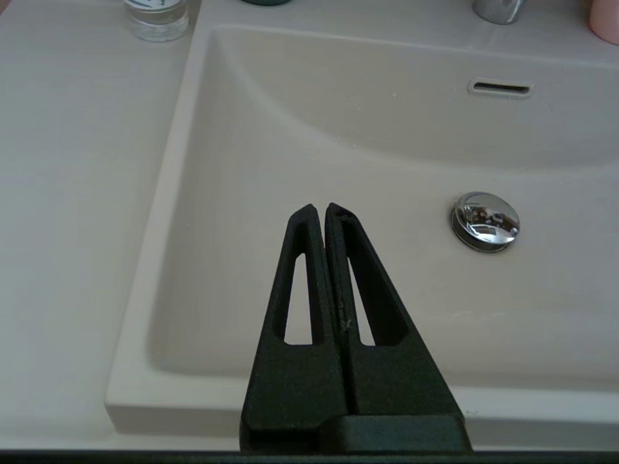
[request] How far into the scene is point (383,187), counting from the camera?
[reply] 45.8 cm
[request] Camera distance of point (22,264)?
[reply] 28.5 cm
[request] Depth check: which is nearer the camera, point (183,90) or point (579,321)?
[reply] point (183,90)
[request] what is distance of point (391,108) to the camera
[reply] 44.4 cm
[request] point (564,324) vs point (458,180), which is further away
[reply] point (458,180)
[request] How far is point (183,90) away from point (564,324)?
[reply] 39.7 cm
[request] Please compute the straight-line distance between point (22,264) and point (458,180).
[reply] 43.4 cm
